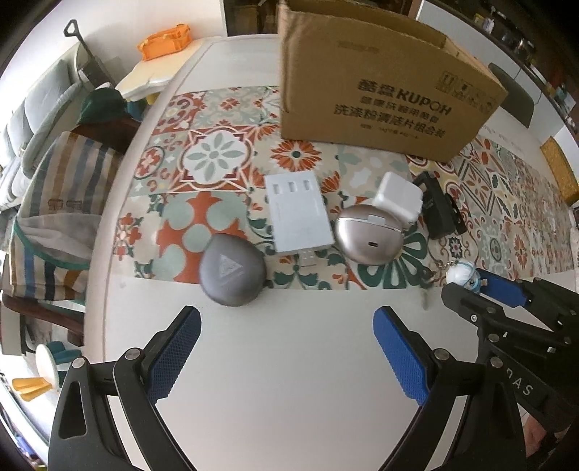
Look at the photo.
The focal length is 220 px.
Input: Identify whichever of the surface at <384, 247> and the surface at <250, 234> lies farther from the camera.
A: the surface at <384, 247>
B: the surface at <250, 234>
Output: B: the surface at <250, 234>
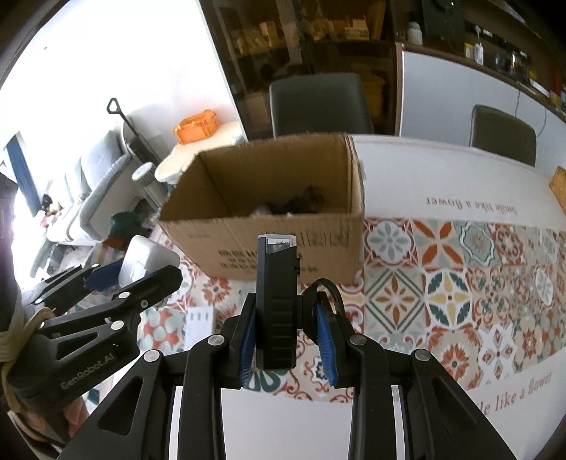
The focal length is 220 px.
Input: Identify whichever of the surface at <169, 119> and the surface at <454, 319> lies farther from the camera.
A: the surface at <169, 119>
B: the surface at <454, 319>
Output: A: the surface at <169, 119>
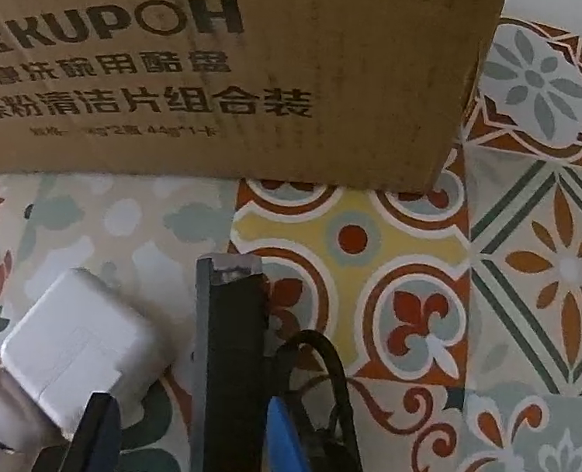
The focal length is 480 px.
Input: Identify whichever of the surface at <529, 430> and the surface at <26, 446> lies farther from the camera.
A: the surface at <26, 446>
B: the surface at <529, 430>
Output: B: the surface at <529, 430>
